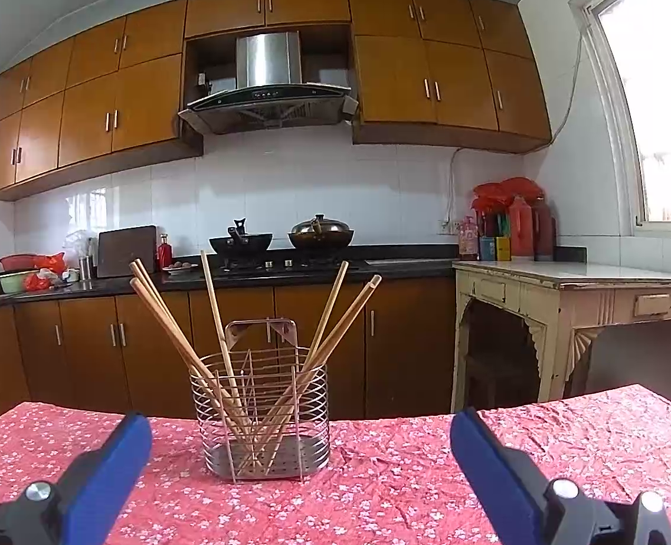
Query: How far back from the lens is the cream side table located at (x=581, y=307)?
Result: It's 72cm away.
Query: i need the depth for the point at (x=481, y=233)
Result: That's 197cm.
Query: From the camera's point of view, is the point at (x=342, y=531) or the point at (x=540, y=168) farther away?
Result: My answer is the point at (x=540, y=168).
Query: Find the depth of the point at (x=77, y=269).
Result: Close to 189cm.
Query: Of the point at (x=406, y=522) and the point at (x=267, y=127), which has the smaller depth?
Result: The point at (x=406, y=522) is closer.
